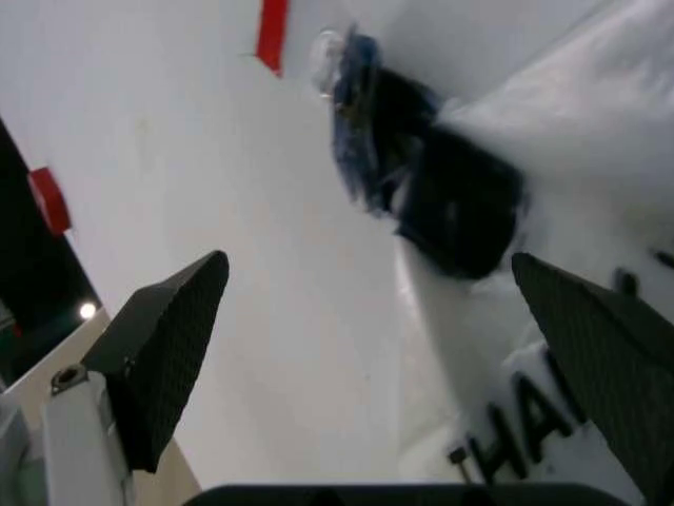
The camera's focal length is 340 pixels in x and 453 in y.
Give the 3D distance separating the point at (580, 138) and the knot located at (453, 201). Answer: 4.6 cm
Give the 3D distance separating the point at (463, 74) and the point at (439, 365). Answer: 10.1 cm
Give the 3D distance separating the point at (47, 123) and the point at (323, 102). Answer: 73.9 cm
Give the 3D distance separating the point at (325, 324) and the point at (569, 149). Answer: 17.7 cm
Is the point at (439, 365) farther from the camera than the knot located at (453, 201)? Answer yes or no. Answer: yes
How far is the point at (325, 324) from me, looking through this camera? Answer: 25.5 cm
